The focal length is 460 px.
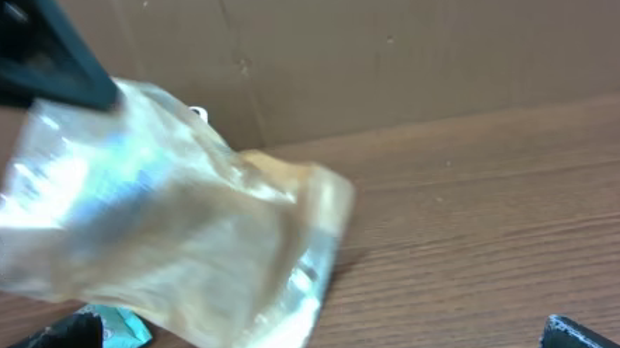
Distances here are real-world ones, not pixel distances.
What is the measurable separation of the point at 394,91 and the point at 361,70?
5.2 centimetres

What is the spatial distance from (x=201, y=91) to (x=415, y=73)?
287mm

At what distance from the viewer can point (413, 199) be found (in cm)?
44.7

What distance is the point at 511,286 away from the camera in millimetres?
323

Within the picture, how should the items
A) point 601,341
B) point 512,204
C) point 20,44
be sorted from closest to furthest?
1. point 601,341
2. point 20,44
3. point 512,204

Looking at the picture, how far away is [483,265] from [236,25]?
16.20 inches

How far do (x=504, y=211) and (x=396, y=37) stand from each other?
0.869ft

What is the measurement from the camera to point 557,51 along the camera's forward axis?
543mm

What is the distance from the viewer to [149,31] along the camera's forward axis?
59.1 cm

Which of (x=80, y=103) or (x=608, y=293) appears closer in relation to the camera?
(x=80, y=103)

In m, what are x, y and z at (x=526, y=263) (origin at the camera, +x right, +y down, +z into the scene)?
(0.163, 0.067, 0.339)

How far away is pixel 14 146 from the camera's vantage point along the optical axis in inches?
27.70

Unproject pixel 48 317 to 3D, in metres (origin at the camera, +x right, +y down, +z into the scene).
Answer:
(-0.236, 0.130, 0.411)

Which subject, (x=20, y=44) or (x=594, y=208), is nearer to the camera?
(x=20, y=44)

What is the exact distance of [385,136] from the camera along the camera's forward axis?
591 millimetres

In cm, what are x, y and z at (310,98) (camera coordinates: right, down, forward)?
(0.1, -10.0, 61.0)

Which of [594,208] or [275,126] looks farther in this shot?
[275,126]

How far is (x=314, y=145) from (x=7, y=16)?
0.42 m

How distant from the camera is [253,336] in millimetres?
324

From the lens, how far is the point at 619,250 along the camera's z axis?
32.9 centimetres

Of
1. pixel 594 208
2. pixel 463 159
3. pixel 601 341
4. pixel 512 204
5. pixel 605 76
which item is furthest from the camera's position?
pixel 605 76

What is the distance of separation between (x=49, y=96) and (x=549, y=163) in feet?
1.42

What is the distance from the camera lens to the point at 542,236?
361 mm
